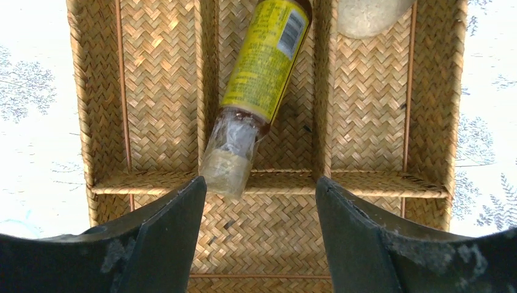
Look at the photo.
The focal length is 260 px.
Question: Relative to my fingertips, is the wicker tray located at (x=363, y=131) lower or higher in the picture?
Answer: higher

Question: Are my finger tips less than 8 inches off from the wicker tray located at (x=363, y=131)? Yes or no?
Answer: yes

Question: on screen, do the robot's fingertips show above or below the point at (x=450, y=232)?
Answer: above

